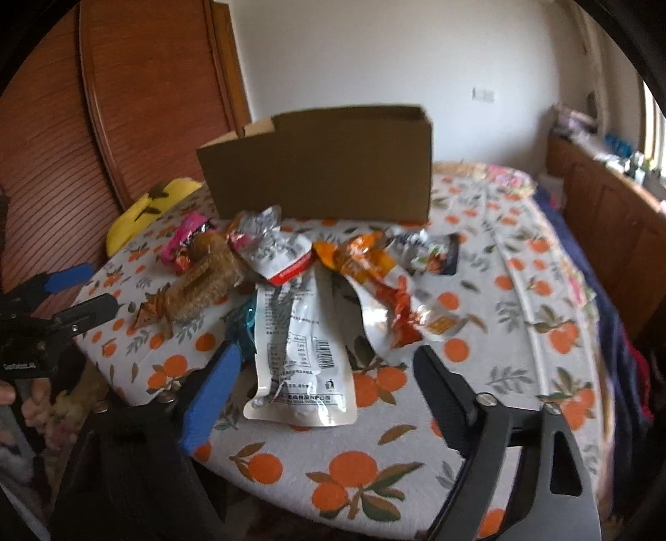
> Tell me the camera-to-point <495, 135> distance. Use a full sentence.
The z-distance from the camera to point <495, 135> is 143.0 centimeters.
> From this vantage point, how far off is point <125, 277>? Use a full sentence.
From the lens, point <125, 277> is about 30.3 centimeters away.
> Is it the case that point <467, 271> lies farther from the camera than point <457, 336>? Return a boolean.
true
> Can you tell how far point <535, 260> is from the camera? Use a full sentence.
The distance from the camera to point <535, 260> is 21.3 centimeters.
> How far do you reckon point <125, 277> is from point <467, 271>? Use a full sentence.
From point <125, 277> to point <467, 271> it is 44.8 centimeters.
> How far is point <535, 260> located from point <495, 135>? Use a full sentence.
A string stretched from point <535, 260> to point <495, 135> would measure 192.8 centimeters.
